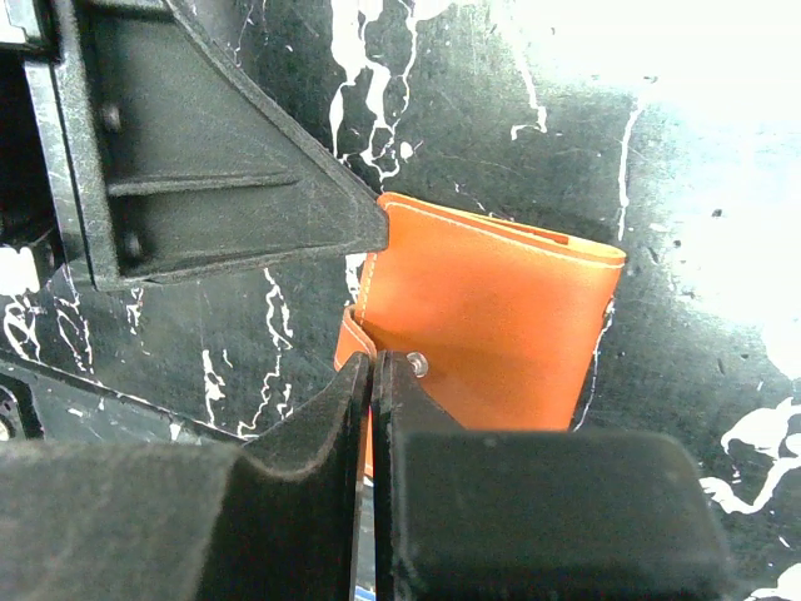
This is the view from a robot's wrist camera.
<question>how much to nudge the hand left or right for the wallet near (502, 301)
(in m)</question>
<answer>right: 0.038 m</answer>
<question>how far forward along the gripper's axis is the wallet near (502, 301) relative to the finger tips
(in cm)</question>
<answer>roughly 1.0 cm</answer>
